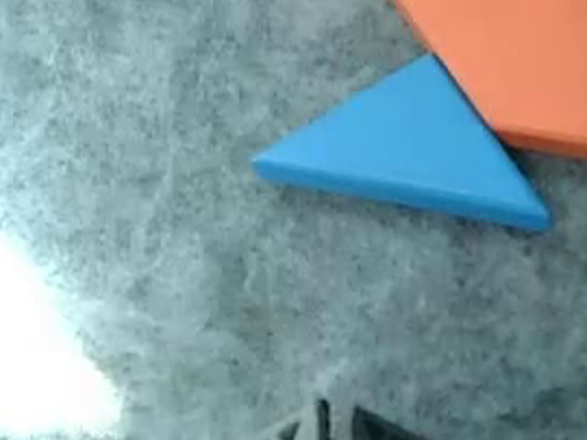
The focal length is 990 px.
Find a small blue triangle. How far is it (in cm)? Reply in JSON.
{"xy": [405, 149], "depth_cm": 13.8}
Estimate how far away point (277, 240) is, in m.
0.144
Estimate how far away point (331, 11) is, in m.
0.153
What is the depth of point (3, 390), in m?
0.141
